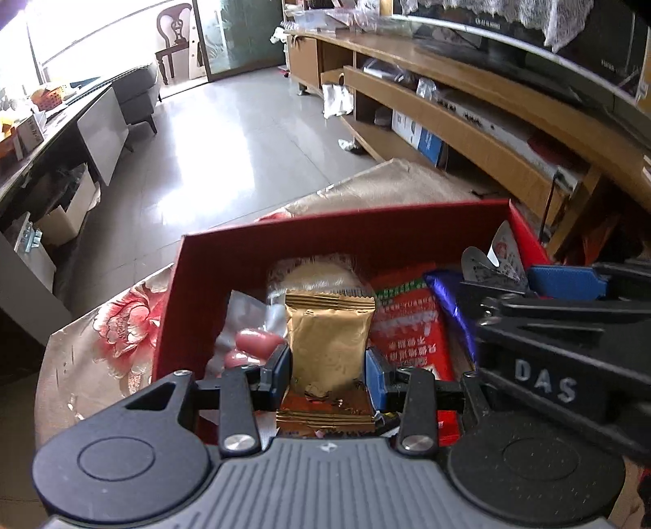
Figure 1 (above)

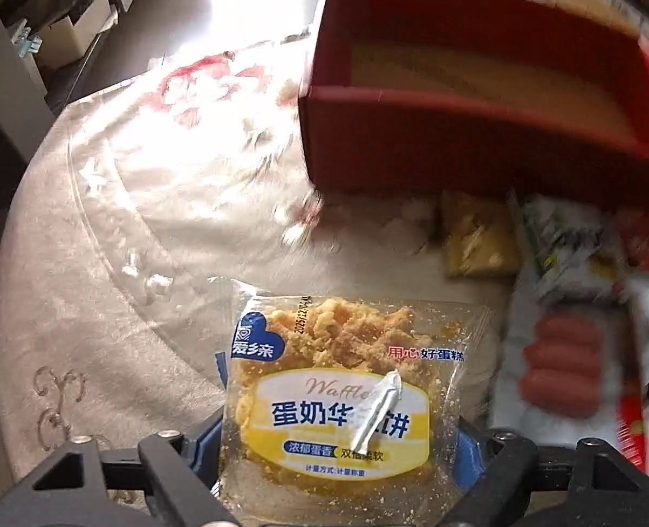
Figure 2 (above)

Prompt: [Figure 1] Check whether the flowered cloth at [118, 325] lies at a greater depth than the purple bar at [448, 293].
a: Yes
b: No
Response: a

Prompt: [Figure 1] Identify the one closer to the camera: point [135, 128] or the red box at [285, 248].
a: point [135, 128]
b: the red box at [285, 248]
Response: b

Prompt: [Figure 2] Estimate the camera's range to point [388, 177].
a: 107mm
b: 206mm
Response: b

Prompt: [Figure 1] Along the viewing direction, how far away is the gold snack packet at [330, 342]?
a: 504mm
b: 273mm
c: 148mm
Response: c

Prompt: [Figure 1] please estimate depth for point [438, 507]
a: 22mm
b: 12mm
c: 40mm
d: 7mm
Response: c

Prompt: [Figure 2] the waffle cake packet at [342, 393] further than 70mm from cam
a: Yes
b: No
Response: a

